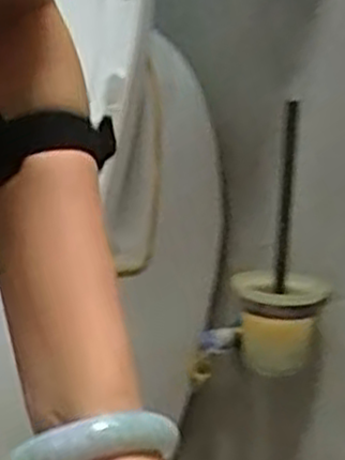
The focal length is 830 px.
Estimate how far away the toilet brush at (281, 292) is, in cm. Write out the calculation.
Edges: (297, 101), (267, 376)
Real size across the line of sight ~ 34.6 cm
Size in the image = sqrt((297 - 267)**2 + (376 - 101)**2) = 277 px
Depth = focal length * real size / size in the image = 830 * 34.6 / 277 = 103.7 cm
